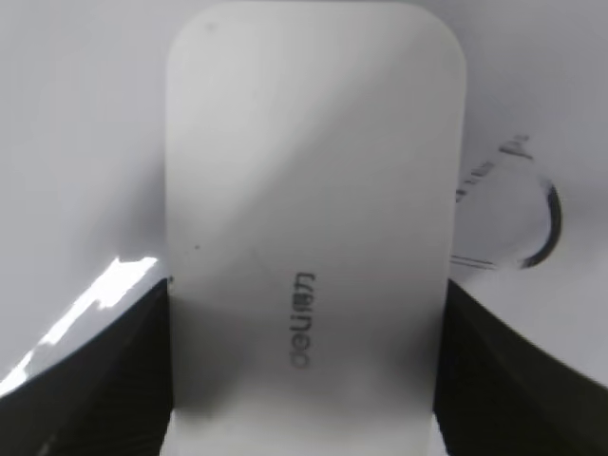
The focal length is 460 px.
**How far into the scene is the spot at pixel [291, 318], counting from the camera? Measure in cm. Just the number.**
10.1

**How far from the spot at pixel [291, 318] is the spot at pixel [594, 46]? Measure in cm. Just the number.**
11.1

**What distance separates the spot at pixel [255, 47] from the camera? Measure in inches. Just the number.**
3.7

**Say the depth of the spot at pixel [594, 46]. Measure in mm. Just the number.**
129

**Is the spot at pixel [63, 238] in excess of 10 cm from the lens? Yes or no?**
yes

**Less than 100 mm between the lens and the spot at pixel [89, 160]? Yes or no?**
no

